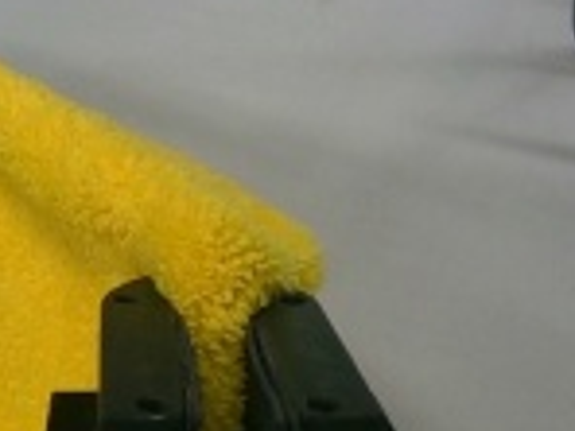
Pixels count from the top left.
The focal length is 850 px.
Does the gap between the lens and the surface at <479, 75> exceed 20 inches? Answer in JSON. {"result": false}
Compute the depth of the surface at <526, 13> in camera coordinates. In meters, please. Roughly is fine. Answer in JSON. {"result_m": 0.20}
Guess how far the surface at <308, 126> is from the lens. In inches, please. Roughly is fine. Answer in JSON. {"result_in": 8}
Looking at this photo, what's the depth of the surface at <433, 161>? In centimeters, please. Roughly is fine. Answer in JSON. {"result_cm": 18}
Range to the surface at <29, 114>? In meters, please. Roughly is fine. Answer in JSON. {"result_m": 0.12}
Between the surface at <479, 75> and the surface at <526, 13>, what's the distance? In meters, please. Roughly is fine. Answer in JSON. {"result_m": 0.02}
